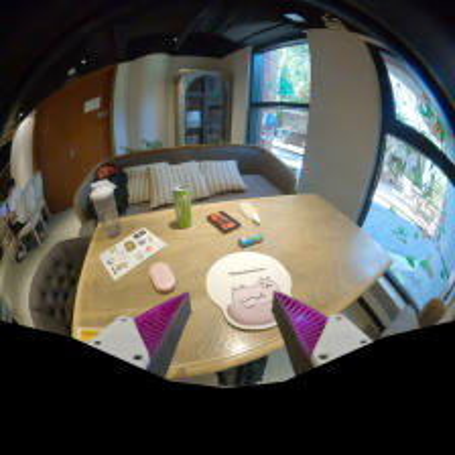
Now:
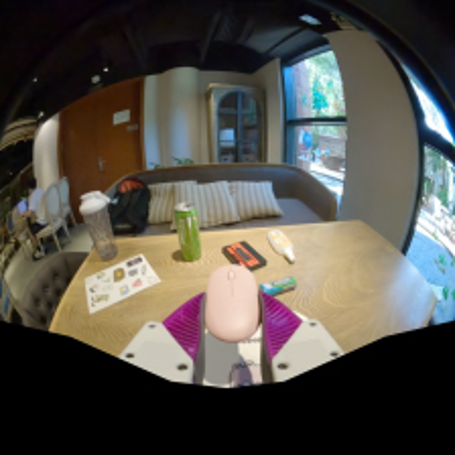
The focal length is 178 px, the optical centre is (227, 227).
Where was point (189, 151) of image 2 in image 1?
[157, 133]
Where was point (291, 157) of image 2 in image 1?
[254, 136]
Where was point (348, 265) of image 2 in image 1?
[301, 226]
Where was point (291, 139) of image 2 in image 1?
[255, 119]
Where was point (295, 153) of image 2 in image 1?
[258, 132]
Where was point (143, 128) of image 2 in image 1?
[112, 114]
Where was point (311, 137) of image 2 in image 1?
[275, 118]
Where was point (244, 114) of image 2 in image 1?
[211, 97]
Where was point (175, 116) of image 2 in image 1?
[144, 100]
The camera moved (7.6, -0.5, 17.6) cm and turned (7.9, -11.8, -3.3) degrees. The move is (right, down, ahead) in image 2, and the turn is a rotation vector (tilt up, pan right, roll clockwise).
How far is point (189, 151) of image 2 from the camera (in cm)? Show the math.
In image 1: (157, 133)
Lens distortion: too large to triangulate
Depth by eye ~ 274.4 cm
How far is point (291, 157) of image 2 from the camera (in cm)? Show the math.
In image 1: (254, 136)
Lens distortion: too large to triangulate
Depth by eye ~ 223.1 cm
